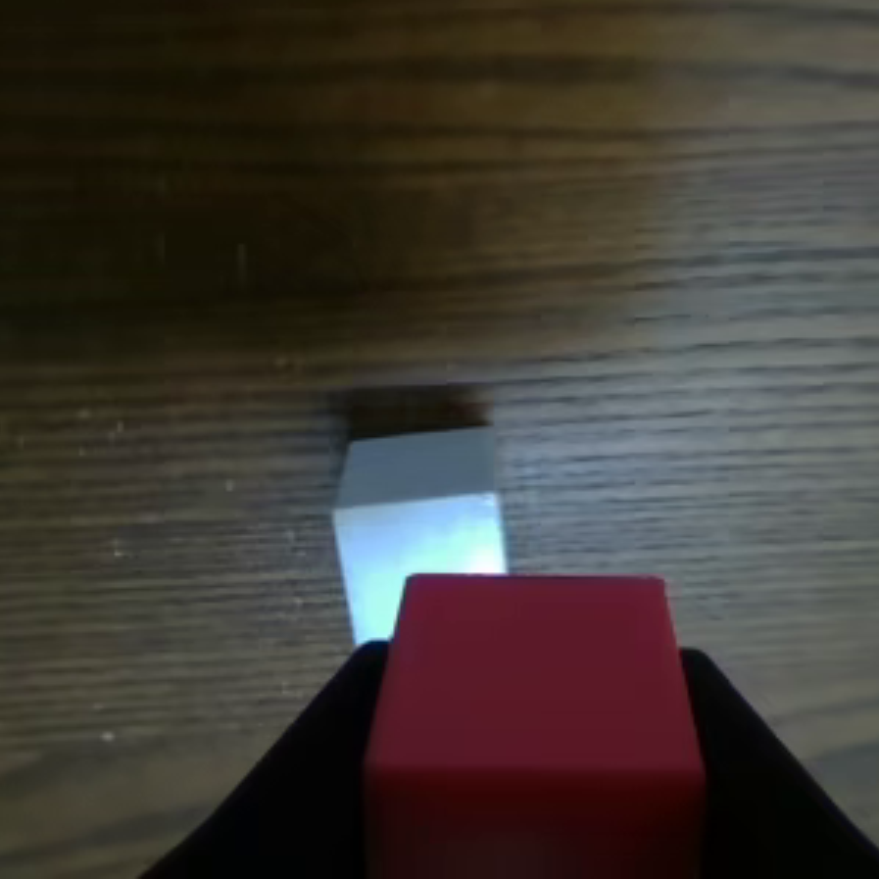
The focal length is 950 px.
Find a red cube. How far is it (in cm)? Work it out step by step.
Location: (530, 759)
Endpoints: (374, 727), (692, 727)
Span in the image = 692 - 374 = 318 px
Real span: about 2.5 cm
Distance = focal length * real span / span in the image = 950 * 2.5 / 318 = 7.5 cm
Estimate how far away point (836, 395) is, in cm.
17.5
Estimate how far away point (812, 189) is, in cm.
16.3
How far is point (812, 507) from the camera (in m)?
0.183
